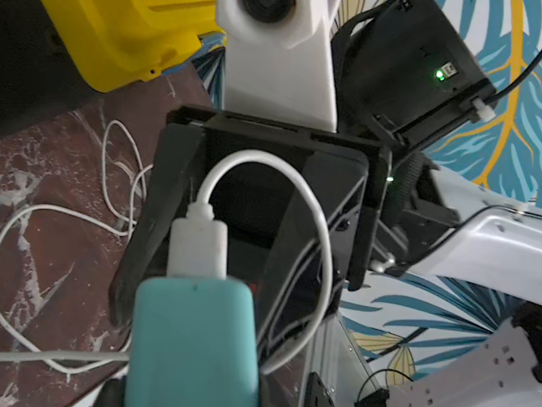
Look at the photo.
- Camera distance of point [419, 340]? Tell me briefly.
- In camera coordinates, point [419, 340] has a depth of 94.6 cm.
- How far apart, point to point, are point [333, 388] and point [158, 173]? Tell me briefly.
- Going straight from point [333, 388] to point [158, 173] covers 70.0 cm.
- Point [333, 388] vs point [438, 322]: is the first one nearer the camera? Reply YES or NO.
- YES
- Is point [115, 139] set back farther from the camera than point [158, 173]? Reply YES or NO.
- YES
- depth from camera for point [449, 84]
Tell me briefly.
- The picture puts point [449, 84] at a depth of 22.9 cm.
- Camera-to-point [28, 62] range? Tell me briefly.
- The distance from the camera to point [28, 62] is 25.6 cm.
